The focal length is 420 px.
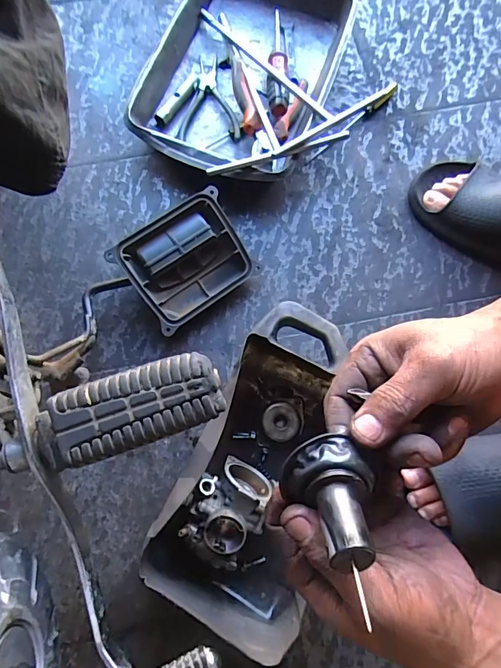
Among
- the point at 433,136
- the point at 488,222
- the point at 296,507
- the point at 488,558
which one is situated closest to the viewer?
the point at 296,507

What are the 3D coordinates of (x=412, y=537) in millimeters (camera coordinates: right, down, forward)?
(99, 125, 256)

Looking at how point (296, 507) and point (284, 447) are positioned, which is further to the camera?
point (284, 447)

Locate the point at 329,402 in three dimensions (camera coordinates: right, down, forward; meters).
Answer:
(0.048, 0.041, 0.254)

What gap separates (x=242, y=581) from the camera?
18.57 inches

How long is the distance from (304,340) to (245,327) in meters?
0.08

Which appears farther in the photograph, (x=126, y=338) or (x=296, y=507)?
(x=126, y=338)

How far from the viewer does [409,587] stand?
210 millimetres

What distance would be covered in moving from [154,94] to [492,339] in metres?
0.58

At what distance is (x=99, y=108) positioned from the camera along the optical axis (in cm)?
61.9

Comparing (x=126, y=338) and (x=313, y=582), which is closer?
(x=313, y=582)

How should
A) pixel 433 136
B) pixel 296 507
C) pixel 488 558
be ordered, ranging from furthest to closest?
pixel 433 136
pixel 488 558
pixel 296 507

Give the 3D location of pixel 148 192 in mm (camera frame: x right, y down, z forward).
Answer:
(-143, -200, 590)

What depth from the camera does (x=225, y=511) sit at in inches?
16.53

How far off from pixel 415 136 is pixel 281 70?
21.9 centimetres

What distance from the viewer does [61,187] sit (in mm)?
587

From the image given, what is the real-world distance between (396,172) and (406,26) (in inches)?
10.37

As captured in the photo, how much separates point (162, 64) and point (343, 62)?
0.900 ft

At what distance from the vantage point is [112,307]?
1.813ft

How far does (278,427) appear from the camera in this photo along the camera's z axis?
509 mm

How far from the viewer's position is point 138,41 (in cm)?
65.2

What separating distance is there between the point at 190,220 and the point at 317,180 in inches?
7.84

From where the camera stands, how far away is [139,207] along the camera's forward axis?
58.4 centimetres
